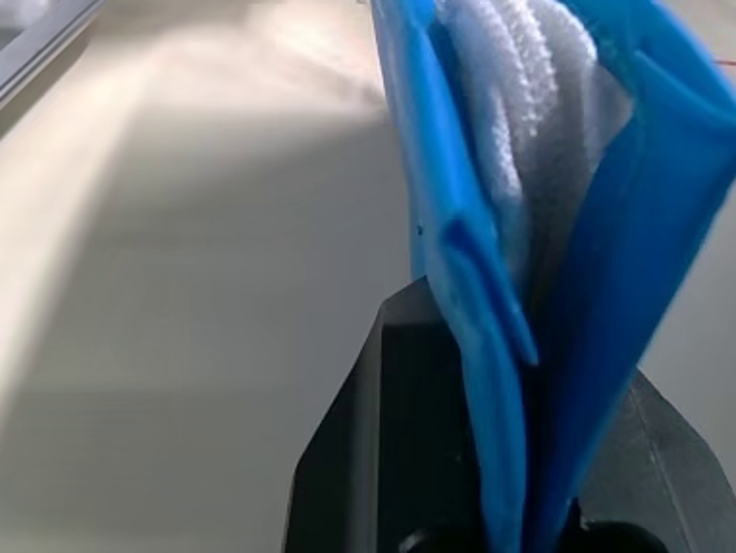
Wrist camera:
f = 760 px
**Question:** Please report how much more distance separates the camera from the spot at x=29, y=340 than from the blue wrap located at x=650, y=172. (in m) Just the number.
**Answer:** 0.093

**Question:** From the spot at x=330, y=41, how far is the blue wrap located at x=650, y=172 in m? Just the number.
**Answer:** 0.219

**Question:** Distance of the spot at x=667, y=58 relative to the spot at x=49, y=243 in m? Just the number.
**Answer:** 0.150

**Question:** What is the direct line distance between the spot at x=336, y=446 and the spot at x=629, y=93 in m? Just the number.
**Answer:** 0.039

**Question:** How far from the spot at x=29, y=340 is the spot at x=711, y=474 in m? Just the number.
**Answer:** 0.127

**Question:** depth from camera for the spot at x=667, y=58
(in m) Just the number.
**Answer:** 0.058

